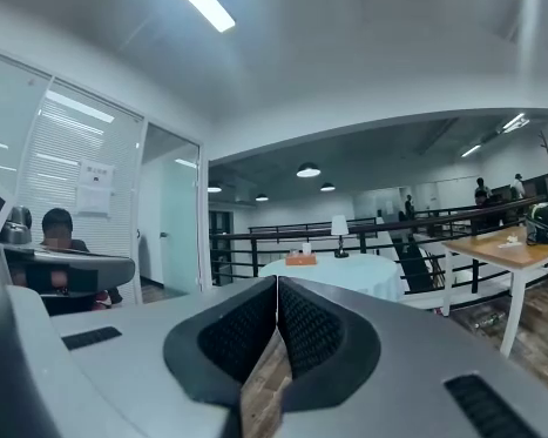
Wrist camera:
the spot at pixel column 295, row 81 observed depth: 201.8 centimetres.
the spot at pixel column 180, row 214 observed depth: 252.0 centimetres.
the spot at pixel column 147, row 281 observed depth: 305.3 centimetres.
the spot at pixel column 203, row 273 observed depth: 237.7 centimetres.
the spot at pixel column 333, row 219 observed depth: 155.4 centimetres.
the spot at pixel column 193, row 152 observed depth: 243.2 centimetres.
